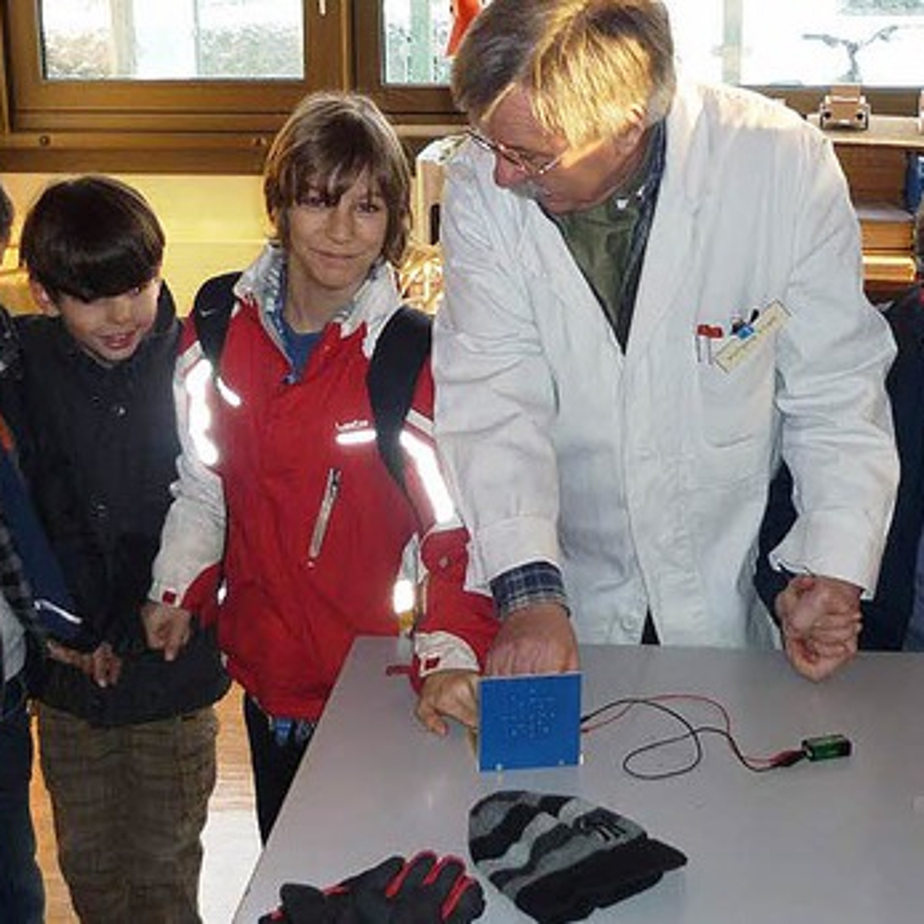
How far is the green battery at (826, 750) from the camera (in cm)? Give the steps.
Edges: (799, 749), (852, 742)
Physical size ≈ 5.2 cm
Apparent size = √((852 − 799)² + (749 − 742)²) = 53 px
Focal length ≈ 1810 px
Depth = focal length × physical size / apparent size = 1810 × 5.2 / 53 = 177.6 cm
